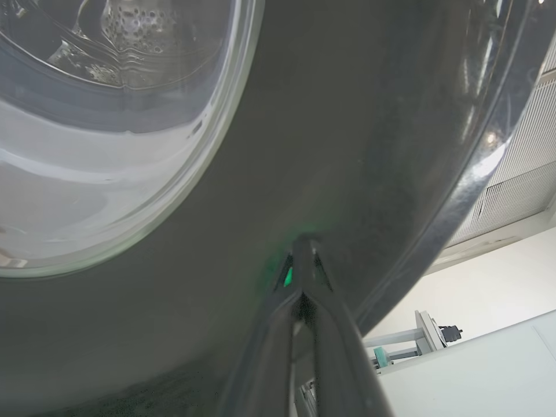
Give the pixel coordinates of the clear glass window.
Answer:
(77, 116)

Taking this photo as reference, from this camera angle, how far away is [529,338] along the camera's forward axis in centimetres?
103.1

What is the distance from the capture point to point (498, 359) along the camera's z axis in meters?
1.058

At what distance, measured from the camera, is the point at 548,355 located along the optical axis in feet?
3.194

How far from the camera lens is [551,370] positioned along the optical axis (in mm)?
952

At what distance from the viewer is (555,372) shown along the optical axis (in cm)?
94.3

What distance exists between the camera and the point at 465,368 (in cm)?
110.5
